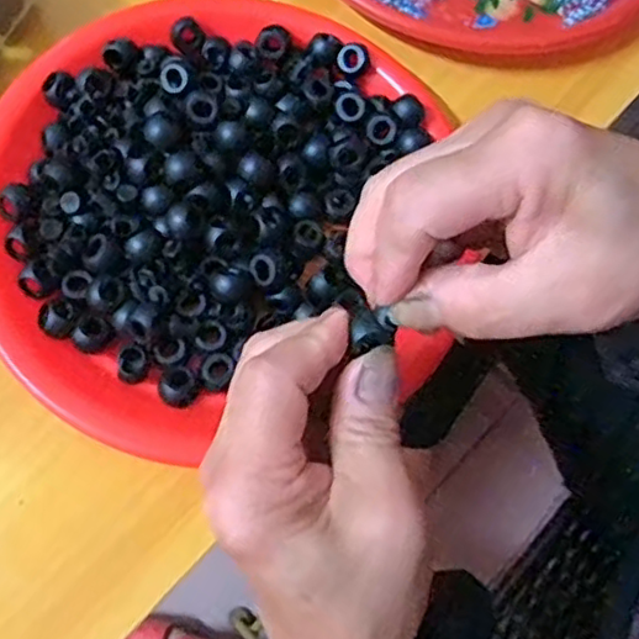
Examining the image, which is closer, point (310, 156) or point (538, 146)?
point (538, 146)

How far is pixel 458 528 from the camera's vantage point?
70.6 cm

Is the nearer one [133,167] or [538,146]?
[538,146]

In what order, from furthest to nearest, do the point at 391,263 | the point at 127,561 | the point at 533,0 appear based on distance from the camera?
1. the point at 533,0
2. the point at 127,561
3. the point at 391,263

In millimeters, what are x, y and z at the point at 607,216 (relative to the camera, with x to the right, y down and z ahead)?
(78, -29, 208)

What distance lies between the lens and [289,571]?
0.215 m

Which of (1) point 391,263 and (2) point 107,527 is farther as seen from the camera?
(2) point 107,527

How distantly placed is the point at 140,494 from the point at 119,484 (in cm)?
1.0

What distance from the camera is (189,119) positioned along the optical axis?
1.057ft

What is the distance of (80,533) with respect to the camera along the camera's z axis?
310 mm

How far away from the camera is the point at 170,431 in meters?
0.302

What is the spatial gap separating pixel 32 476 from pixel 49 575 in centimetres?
4.0

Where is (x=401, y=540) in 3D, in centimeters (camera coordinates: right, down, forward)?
(2.2, 6.2, 22.2)

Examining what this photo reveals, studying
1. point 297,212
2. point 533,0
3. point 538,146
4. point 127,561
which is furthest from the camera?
point 533,0

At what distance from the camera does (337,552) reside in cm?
21.7

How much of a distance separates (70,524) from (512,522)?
0.496m

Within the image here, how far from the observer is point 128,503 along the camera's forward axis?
318 millimetres

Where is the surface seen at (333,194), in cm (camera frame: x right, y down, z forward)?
(0.6, -6.1, 35.2)

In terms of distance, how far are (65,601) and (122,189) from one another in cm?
17.3

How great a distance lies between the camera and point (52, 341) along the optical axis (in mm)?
310

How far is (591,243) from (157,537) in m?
0.212

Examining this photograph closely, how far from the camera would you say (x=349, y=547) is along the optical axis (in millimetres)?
218

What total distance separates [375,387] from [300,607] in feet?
0.222
